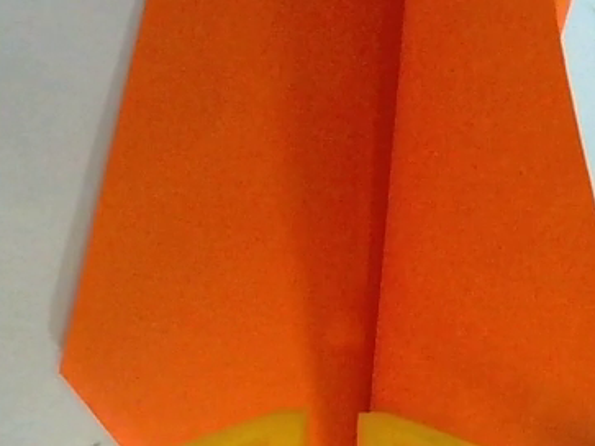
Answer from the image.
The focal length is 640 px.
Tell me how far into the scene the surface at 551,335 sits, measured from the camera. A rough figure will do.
9 cm.

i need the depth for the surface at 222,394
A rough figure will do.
12 cm.

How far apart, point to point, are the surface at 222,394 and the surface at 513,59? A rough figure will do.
8 cm.

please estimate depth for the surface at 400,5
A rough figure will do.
13 cm.

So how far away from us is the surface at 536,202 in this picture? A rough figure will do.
10 cm.

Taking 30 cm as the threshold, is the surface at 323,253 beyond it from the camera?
No.

